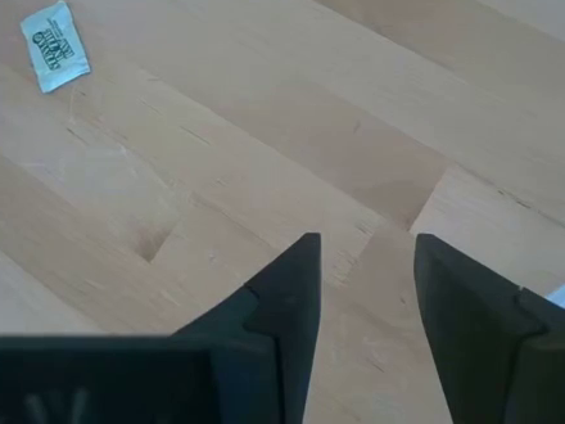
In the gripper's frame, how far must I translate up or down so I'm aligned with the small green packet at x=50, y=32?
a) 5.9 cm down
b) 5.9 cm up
b
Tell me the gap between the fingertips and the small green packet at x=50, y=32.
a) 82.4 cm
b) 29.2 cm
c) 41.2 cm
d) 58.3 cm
b
